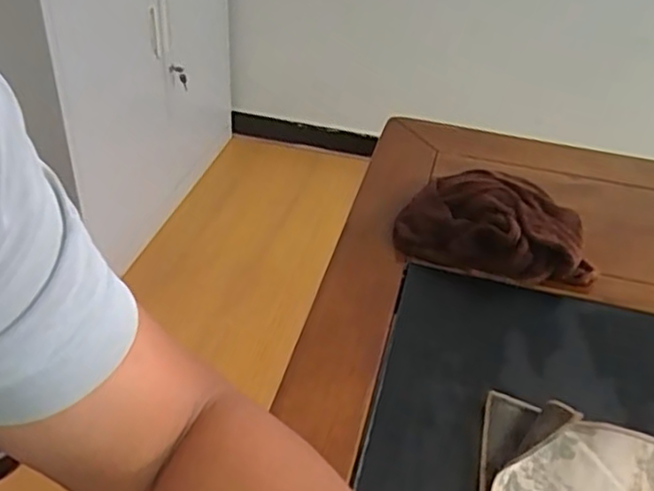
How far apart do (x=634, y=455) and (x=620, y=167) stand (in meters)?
0.412

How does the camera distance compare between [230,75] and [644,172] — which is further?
[230,75]

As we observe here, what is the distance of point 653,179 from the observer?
2.469ft

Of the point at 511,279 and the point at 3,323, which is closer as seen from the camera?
the point at 3,323

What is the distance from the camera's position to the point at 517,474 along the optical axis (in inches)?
17.17

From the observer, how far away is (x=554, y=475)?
440 mm

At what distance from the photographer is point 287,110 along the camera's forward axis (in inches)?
85.03

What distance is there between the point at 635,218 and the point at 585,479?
13.39 inches

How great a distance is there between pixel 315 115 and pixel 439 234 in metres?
1.600

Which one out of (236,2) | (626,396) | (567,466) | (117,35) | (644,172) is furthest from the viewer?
(236,2)

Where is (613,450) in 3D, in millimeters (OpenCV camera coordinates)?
(192, 137, 455)

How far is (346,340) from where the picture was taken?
52.1 cm

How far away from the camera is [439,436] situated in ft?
1.508

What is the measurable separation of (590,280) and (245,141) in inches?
70.56

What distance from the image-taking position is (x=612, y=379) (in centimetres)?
51.6

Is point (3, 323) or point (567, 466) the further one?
point (567, 466)

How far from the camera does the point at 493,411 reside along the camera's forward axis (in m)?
0.474

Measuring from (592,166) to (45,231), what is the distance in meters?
0.663

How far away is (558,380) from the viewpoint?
0.509 metres

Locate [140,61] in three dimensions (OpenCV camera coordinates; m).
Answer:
(-0.436, -0.430, 1.588)

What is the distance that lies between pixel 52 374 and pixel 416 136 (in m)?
0.579

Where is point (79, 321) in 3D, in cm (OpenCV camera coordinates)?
(-10.6, 3.3, 29.2)

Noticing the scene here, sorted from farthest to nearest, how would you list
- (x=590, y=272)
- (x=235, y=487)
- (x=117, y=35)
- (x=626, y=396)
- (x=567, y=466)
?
(x=117, y=35), (x=590, y=272), (x=626, y=396), (x=567, y=466), (x=235, y=487)
